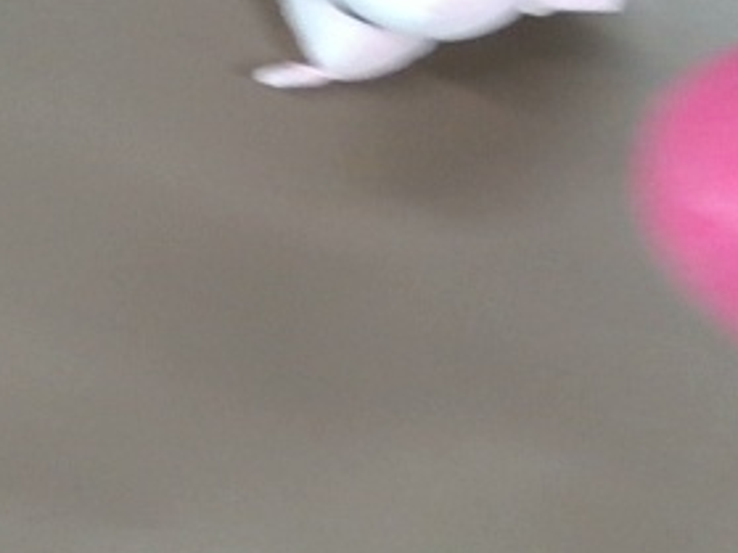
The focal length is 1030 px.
Q1. From the viewpoint of this shot, is pixel (519, 482) under 11 inches away? True or false?
A1. false

Q2. Work out how far pixel (27, 549) is from the camera's viewpoint.
A2. 25.5 inches

Q3. Give me the range from the camera to pixel (527, 154).
A3. 24.2 inches

